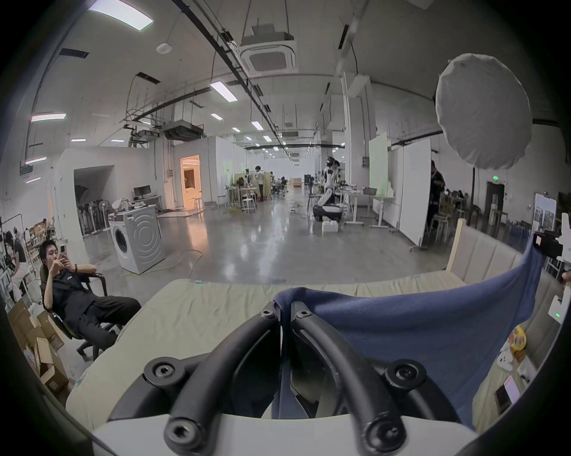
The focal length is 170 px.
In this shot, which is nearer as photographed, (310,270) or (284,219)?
(310,270)

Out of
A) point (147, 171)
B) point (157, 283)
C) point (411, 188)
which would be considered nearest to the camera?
point (157, 283)

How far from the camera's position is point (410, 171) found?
95.12 inches

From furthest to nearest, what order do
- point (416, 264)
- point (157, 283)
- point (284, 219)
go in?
point (284, 219) → point (416, 264) → point (157, 283)

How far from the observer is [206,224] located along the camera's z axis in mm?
4169

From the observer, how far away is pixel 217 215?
506.6 centimetres

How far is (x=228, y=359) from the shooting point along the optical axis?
51mm

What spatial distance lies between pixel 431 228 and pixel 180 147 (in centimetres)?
890.1

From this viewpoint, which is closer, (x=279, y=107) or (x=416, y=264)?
(x=416, y=264)

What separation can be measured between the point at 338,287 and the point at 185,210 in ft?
21.631

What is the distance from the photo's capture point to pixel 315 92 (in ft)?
16.669

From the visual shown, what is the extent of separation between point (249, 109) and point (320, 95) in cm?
290.4

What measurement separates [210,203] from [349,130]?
5.900m

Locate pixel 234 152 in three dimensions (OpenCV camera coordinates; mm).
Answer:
(-2282, -3394, 6820)

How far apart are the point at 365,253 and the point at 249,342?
261.1cm

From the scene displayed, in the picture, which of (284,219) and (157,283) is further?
(284,219)

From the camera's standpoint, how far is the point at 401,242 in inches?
104.98

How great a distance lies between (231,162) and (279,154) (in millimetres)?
2144

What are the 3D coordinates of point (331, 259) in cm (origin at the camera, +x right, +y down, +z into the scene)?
(63.5, 42.6, 227.6)

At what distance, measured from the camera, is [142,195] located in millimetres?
4972

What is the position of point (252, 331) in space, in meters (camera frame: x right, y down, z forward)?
(-0.016, 0.049, 0.071)

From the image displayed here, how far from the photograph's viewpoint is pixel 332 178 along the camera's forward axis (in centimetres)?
372.9

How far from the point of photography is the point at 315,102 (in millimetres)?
5683
